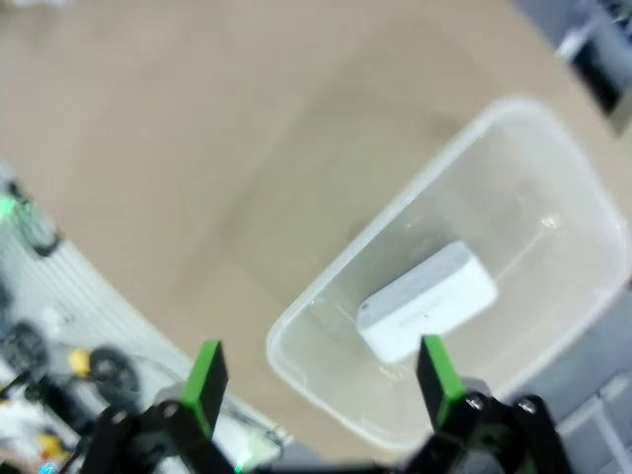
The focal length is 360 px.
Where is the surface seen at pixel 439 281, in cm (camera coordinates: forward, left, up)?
(31.0, -11.2, -3.4)

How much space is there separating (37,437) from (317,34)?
1467 millimetres

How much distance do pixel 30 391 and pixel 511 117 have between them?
1243 mm

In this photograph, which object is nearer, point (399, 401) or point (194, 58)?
point (194, 58)

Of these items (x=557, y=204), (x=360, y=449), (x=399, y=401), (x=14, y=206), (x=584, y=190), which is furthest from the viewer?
(x=14, y=206)

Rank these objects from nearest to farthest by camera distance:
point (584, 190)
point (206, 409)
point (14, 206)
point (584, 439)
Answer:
point (206, 409)
point (584, 190)
point (14, 206)
point (584, 439)

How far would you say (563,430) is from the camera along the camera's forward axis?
1402 mm

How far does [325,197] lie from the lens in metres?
0.371

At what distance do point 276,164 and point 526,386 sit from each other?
63.81 inches

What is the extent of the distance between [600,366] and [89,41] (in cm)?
211.0

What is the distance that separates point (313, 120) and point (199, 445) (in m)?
0.319

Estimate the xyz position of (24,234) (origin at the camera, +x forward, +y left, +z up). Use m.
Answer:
(0.605, 0.640, 0.022)

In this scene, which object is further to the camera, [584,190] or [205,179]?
[205,179]

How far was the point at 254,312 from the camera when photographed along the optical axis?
1.417 feet

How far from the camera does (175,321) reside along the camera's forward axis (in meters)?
0.458

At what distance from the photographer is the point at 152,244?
0.424m

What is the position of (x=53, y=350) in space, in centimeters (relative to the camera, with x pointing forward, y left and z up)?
(74.0, 68.9, -27.8)

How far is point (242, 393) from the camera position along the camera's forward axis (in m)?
0.482

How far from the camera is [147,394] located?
718mm

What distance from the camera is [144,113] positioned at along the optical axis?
0.368 m

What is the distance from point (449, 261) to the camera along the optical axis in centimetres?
33.0

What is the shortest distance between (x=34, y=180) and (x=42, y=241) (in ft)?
0.899

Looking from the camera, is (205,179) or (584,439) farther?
(584,439)
